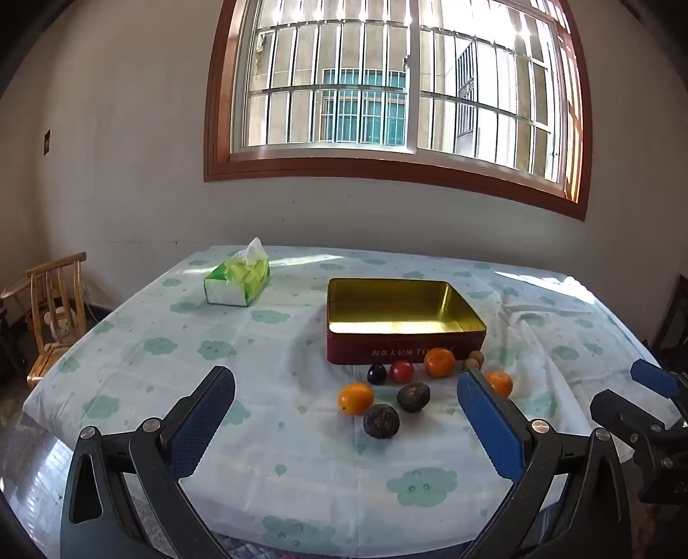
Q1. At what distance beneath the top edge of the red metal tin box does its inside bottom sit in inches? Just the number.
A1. 1.7

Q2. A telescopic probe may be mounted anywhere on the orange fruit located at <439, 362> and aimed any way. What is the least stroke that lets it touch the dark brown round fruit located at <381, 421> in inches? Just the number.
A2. 3.8

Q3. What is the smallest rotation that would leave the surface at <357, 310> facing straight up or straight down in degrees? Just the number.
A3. 2

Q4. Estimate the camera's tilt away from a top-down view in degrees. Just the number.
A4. 67

